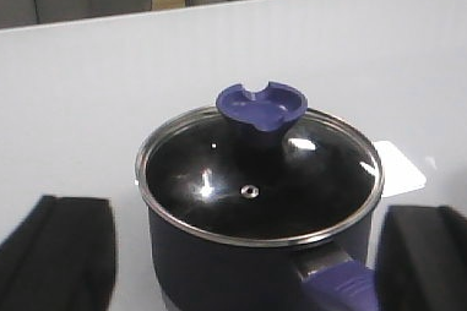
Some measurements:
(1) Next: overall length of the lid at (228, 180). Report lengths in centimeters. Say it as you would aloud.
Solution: seventeen centimetres
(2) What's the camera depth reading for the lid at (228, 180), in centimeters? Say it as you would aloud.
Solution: thirty-nine centimetres
